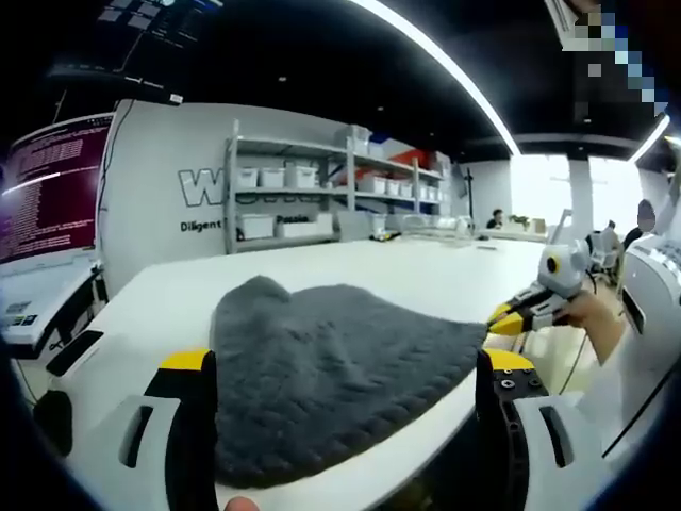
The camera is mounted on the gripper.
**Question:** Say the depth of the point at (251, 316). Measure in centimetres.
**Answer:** 32.4cm

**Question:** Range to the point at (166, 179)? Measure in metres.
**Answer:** 1.921m

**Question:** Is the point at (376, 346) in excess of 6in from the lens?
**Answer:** Yes

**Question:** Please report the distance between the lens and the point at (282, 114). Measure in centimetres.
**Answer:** 278.1cm

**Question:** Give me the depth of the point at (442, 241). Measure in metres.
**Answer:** 1.340m

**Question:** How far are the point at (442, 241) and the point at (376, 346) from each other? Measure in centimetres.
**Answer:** 122.8cm

